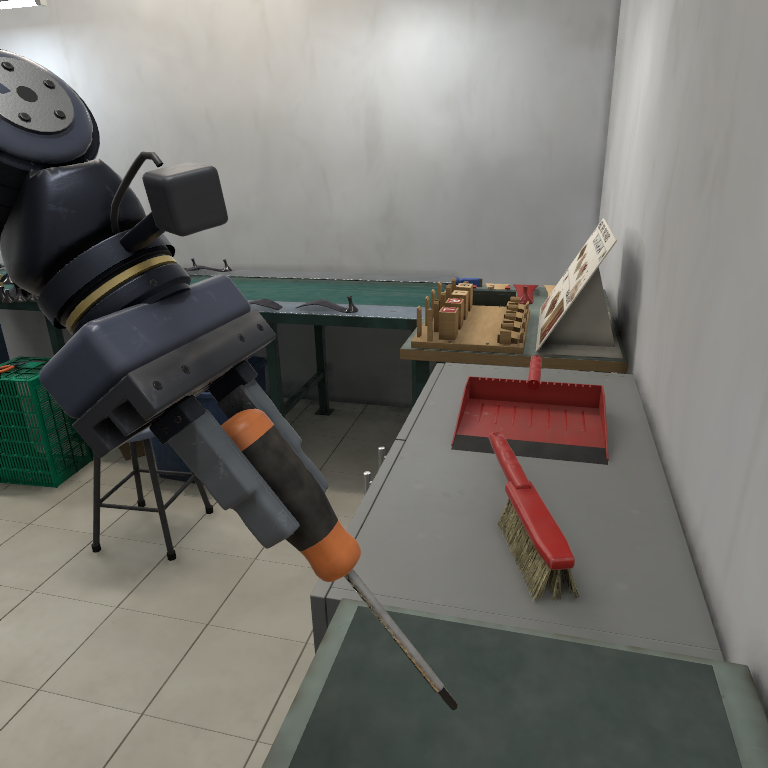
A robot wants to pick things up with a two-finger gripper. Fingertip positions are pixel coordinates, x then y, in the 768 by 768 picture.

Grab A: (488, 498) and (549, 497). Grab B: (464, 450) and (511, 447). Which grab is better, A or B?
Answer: A

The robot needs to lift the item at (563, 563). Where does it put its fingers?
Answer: [[497, 520], [556, 514]]

